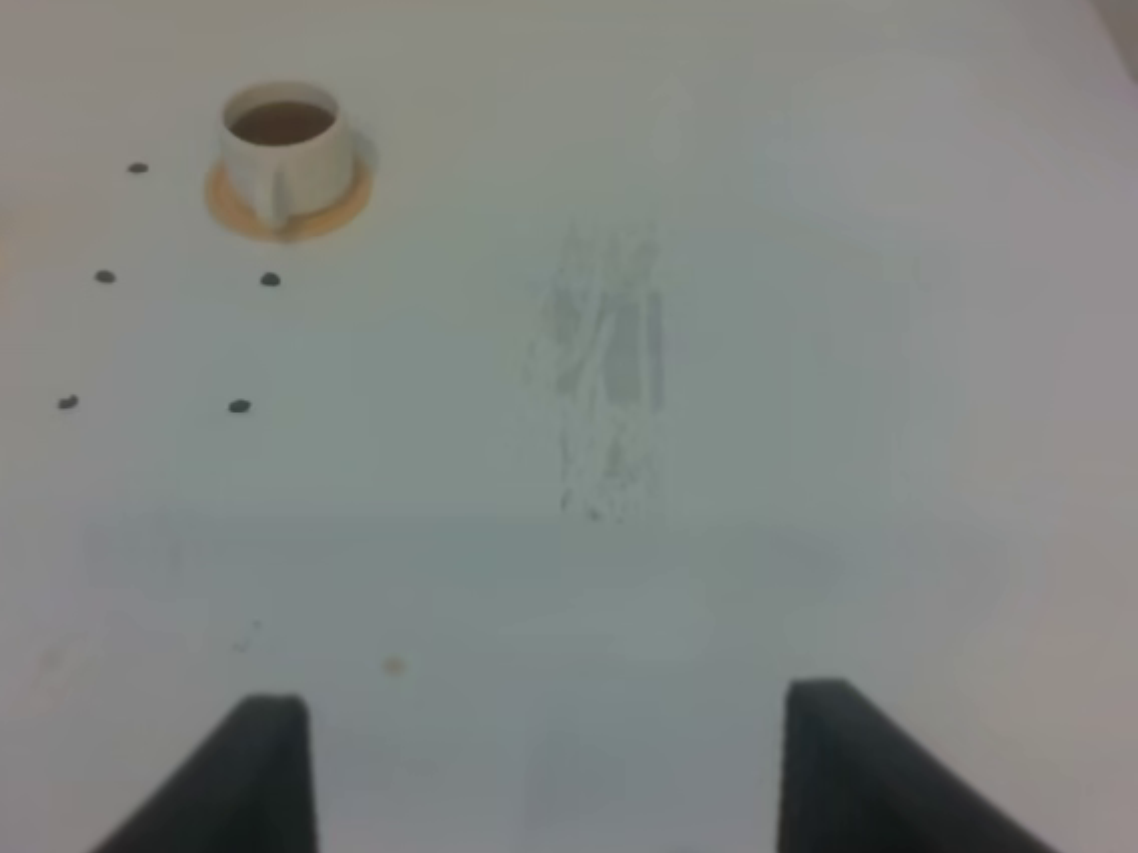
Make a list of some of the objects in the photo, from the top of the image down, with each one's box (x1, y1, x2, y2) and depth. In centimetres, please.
- white cup: [220, 82, 355, 228]; 51.4 cm
- round wooden coaster: [204, 160, 373, 242]; 54.3 cm

